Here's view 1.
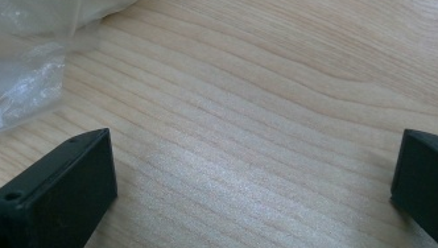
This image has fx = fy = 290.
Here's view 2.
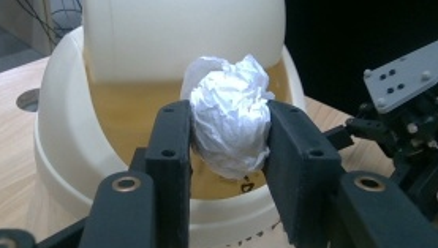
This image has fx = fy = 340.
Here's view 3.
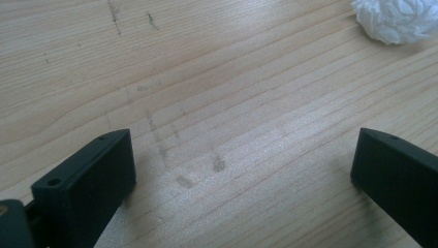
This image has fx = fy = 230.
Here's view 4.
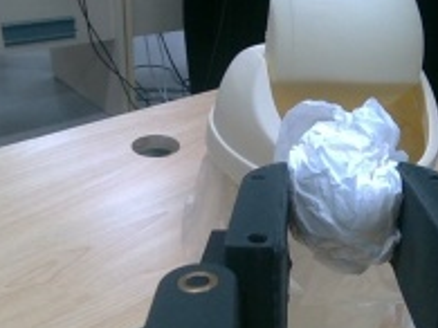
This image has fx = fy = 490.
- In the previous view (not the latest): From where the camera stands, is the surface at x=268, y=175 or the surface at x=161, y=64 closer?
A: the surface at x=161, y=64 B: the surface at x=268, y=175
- B
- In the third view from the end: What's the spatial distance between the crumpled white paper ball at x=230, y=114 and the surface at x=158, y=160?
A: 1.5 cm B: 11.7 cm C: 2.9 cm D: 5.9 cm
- C
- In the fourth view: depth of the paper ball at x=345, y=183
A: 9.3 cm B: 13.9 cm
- A
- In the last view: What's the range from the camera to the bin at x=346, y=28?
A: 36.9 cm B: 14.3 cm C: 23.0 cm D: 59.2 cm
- C
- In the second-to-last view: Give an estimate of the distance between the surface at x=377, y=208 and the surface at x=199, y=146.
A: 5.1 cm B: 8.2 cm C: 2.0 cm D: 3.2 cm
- B
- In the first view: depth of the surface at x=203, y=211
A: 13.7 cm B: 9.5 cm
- B
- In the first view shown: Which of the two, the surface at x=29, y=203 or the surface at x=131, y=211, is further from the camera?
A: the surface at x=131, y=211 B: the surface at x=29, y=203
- A
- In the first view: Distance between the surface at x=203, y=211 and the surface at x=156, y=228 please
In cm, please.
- 1.6 cm
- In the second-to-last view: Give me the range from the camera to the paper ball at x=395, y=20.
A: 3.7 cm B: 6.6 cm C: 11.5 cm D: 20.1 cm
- C
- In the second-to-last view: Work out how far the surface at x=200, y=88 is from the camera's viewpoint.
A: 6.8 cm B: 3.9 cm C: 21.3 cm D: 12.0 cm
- D
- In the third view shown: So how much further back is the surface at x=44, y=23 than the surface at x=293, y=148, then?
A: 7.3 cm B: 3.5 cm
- B
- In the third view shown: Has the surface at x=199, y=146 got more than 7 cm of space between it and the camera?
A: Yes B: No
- A
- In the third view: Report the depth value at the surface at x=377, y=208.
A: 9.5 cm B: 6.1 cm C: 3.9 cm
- A
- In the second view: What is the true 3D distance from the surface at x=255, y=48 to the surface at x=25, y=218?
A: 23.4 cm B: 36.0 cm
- A
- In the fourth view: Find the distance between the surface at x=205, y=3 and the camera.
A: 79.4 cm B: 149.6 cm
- B
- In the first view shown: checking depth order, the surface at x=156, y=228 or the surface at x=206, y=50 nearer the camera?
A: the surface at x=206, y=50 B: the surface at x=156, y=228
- B
